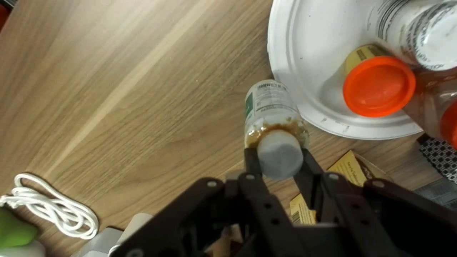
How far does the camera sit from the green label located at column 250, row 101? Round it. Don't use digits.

Eight inches.

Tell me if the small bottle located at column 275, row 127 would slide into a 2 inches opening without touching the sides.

Yes.

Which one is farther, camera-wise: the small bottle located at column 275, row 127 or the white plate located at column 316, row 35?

The white plate.

